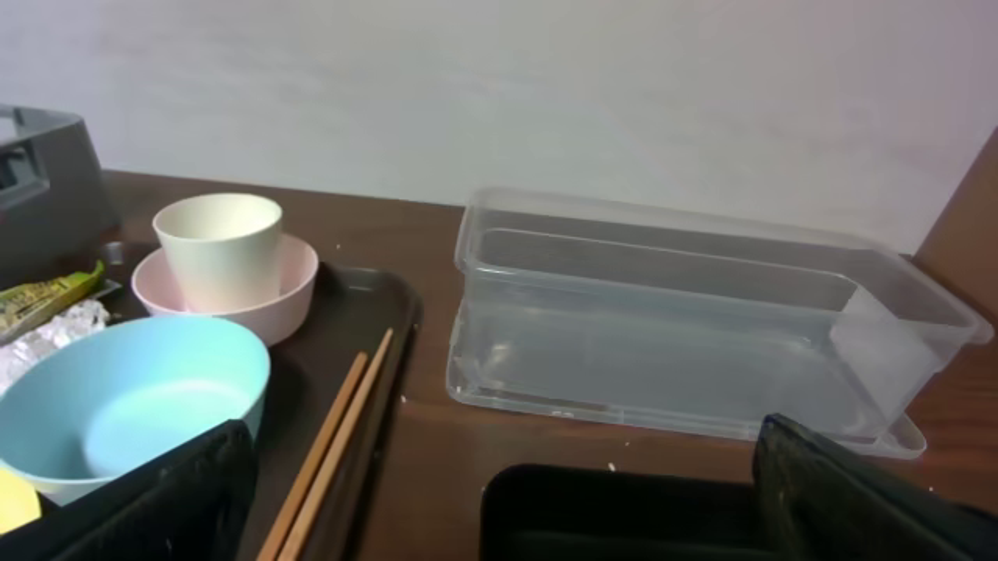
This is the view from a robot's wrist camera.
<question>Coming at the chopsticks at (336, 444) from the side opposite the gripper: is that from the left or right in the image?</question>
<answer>left</answer>
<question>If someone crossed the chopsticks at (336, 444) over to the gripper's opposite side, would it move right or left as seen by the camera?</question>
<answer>right</answer>
